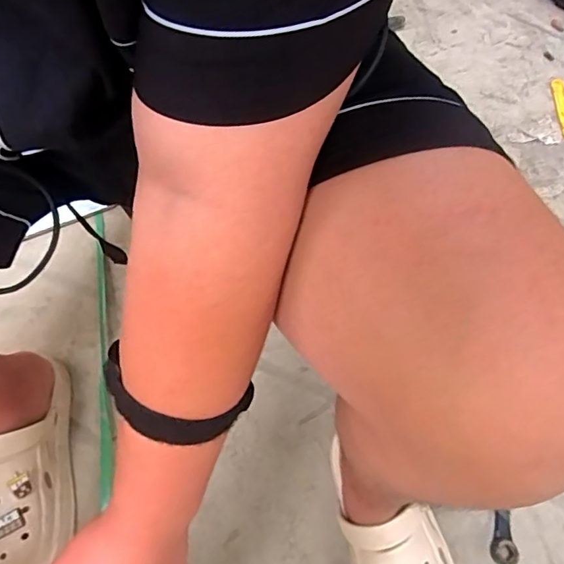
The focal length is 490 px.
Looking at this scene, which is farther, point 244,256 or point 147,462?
point 147,462

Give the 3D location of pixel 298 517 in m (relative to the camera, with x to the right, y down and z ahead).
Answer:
(0.026, 0.288, 0.665)

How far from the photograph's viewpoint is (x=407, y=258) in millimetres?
204

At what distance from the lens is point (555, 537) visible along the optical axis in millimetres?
623

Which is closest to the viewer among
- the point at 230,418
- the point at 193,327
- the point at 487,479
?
the point at 487,479

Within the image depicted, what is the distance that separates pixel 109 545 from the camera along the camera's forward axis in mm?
347

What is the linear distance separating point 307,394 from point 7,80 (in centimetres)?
56.1

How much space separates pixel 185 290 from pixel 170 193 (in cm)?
4.7

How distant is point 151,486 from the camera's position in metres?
0.316

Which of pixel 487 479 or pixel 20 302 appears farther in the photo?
pixel 20 302

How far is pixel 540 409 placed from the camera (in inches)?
7.11

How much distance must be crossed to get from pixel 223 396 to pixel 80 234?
652mm

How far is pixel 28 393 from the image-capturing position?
2.129ft

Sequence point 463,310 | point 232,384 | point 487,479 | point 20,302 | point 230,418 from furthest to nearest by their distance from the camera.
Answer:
point 20,302
point 230,418
point 232,384
point 487,479
point 463,310

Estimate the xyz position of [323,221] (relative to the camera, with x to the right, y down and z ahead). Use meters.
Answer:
(0.021, -0.031, 0.238)

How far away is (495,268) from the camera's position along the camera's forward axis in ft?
0.623

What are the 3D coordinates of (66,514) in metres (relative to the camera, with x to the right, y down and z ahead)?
(-0.258, 0.276, 0.676)

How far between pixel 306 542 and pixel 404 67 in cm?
57.8

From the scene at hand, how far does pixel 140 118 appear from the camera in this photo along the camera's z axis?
0.761 feet

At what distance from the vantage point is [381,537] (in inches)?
21.51

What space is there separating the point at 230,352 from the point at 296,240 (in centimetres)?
6.8

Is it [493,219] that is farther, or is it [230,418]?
[230,418]

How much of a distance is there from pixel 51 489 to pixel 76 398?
0.389ft
